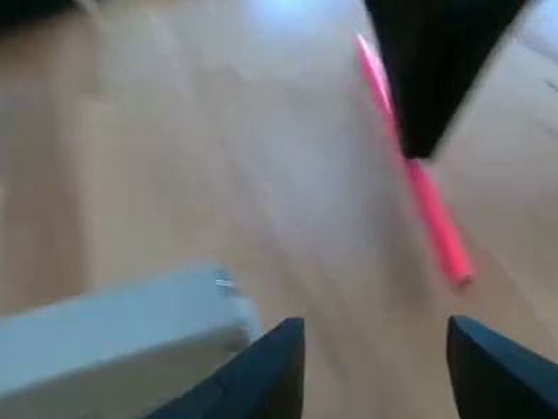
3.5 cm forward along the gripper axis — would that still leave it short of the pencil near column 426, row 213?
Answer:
Yes
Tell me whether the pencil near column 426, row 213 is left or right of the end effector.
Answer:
Right
